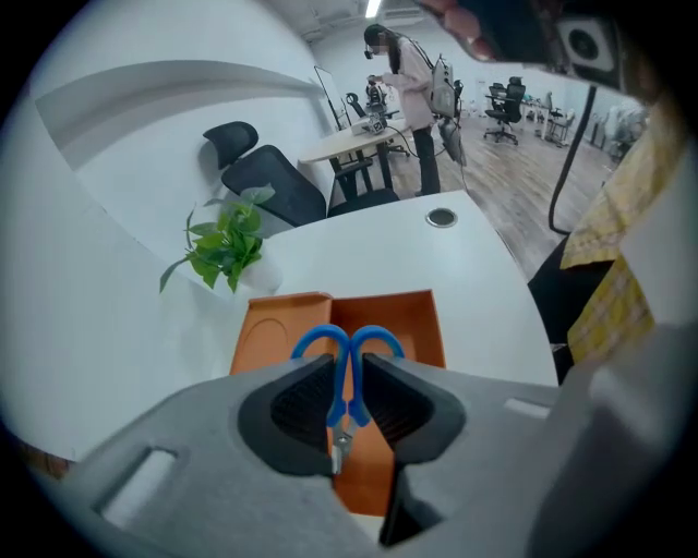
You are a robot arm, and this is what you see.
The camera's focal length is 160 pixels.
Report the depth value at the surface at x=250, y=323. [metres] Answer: Close to 0.222 m.
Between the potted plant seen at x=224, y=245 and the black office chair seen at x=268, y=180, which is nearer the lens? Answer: The potted plant is nearer.
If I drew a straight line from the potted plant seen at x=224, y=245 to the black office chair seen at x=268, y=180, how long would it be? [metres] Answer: About 0.558 m.
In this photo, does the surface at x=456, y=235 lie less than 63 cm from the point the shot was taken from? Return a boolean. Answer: True
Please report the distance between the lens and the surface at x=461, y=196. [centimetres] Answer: 30.5 cm from the camera.
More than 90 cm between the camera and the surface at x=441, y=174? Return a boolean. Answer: True
